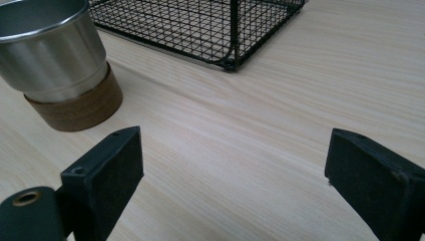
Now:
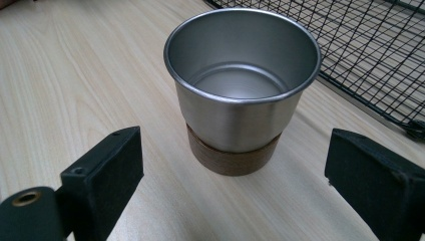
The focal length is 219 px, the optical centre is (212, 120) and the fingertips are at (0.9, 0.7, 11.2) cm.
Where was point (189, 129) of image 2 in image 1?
[27, 98]
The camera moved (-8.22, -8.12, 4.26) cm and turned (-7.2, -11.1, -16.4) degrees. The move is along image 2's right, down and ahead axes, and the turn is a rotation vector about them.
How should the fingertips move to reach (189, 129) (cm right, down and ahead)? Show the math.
In image 1: (27, 98)
Lens distortion: small
With the camera's turn undone = (27, 98) rotated by (7.2, 11.1, 16.4) degrees = (101, 33)
Shift in y = 33 - 129 = -96 px
Pixels from centre = 33 - 120 = -87 px
Depth = (focal length * move down - pixels from centre * move ahead) / shift = (219 * (-8.12) - (-87) * 4.26) / (-96) = (-1778.28 - (-370.62)) / (-96) = -1407.66 / (-96) = 14.7 cm
Right of the camera = (x - centre x) * depth / focal length = (189 - 212) * 14.7 / 219 = -1.5 cm
Down from the camera = (y - centre y) * depth / focal length = (129 - 120) * 14.7 / 219 = 0.6 cm
Offset = (right, down, depth) - fingertips = (-1.5, 0.6, 14.7) - (0.9, 0.7, 11.2) = (-2.4, -0.1, 3.5) cm
If I closed now, would that point be between the fingertips? no
